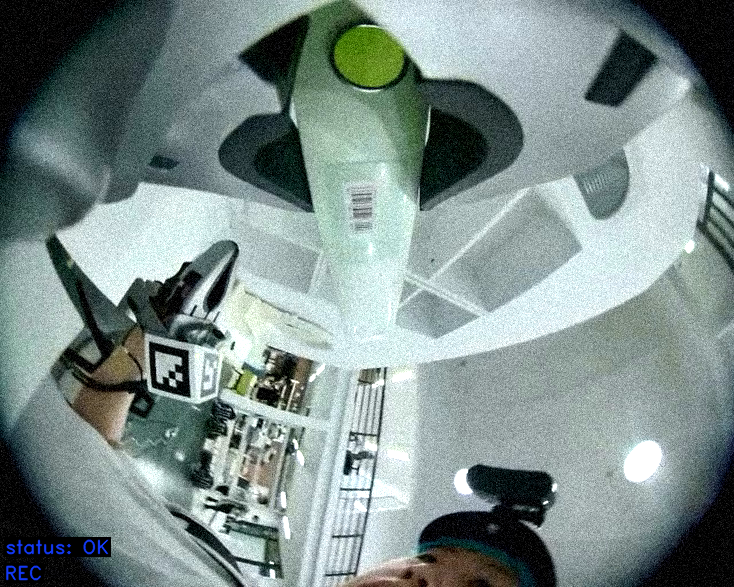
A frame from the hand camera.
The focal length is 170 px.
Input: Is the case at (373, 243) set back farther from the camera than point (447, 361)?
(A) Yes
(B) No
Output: B
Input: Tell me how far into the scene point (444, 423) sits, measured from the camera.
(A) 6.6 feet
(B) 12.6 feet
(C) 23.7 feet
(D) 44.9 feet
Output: B
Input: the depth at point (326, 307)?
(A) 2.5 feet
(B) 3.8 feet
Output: B
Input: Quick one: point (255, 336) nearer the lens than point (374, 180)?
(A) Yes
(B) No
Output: B
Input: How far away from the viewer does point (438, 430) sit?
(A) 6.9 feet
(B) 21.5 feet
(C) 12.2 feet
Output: C
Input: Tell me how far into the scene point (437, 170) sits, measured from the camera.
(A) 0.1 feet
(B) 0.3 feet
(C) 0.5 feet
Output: B
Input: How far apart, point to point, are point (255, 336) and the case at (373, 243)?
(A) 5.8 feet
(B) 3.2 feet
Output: A
